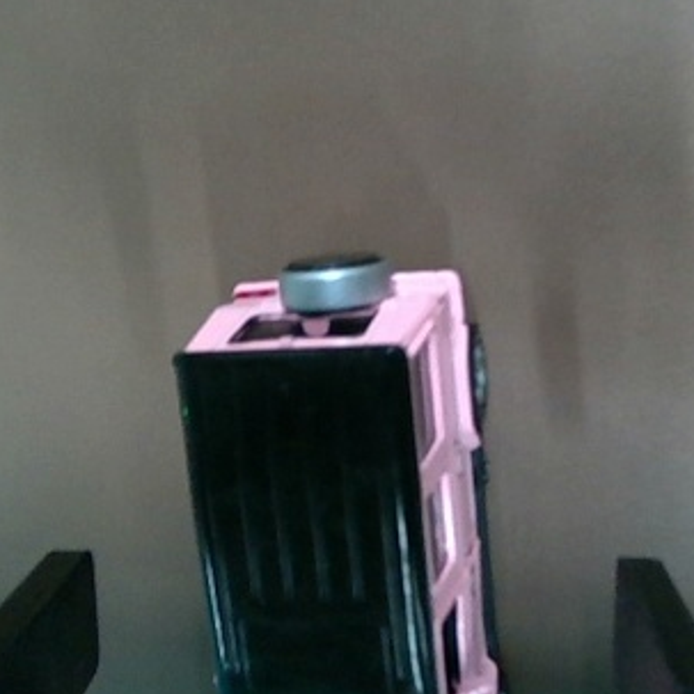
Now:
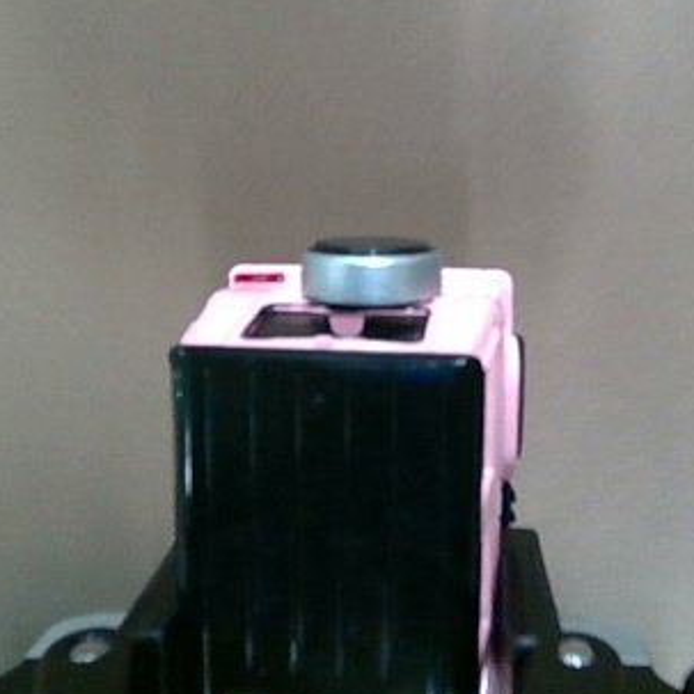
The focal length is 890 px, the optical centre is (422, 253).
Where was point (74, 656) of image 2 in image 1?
on the gripper
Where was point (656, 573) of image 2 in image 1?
out of view
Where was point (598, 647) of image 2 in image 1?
on the gripper
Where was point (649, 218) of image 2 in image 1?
out of view
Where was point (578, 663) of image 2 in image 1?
on the gripper
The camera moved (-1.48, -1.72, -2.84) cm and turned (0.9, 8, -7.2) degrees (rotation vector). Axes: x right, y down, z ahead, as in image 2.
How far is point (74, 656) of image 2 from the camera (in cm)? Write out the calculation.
Match in image 1: it moves with the camera, so can't triangulate
Estimated depth ≈ 11.4 cm
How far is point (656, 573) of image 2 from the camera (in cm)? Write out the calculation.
Match in image 1: out of view, so can't triangulate
Estimated depth ≈ 22.5 cm
